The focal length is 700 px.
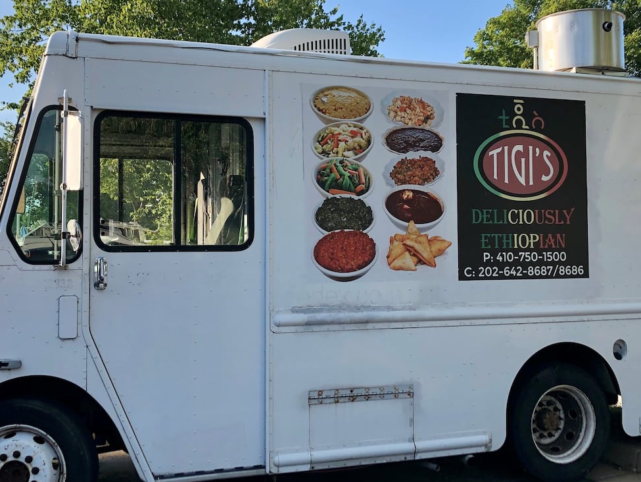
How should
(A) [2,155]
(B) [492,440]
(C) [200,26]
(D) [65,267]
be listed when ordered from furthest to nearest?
(A) [2,155] → (C) [200,26] → (B) [492,440] → (D) [65,267]

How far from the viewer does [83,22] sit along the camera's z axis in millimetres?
20068

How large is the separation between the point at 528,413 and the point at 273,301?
2.20 m

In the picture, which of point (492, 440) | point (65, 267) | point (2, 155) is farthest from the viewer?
point (2, 155)

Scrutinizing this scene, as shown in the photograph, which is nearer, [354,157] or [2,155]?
[354,157]

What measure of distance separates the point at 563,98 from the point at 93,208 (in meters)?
3.66

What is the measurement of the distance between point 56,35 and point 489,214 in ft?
10.8

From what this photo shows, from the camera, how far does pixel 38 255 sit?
172 inches

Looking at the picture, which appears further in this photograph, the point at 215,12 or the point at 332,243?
the point at 215,12

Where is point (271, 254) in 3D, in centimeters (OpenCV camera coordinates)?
(-34, 9, 475)

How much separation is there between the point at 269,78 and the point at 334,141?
2.09 ft

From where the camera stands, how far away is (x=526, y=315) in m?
5.30

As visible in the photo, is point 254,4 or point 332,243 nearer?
point 332,243

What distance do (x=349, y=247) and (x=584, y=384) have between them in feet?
7.35

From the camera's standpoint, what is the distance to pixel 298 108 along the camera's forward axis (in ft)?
16.0

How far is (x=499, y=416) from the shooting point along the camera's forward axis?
524 centimetres

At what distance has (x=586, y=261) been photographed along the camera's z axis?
549 centimetres

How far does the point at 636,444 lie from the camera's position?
20.0 ft

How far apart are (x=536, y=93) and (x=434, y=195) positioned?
4.01 feet

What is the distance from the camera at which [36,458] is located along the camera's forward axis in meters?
4.33

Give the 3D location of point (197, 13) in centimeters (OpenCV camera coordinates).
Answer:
(-343, -635, 1934)

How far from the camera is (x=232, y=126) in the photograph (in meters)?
4.79

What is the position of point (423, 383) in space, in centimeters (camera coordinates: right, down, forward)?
(74, 102, 503)
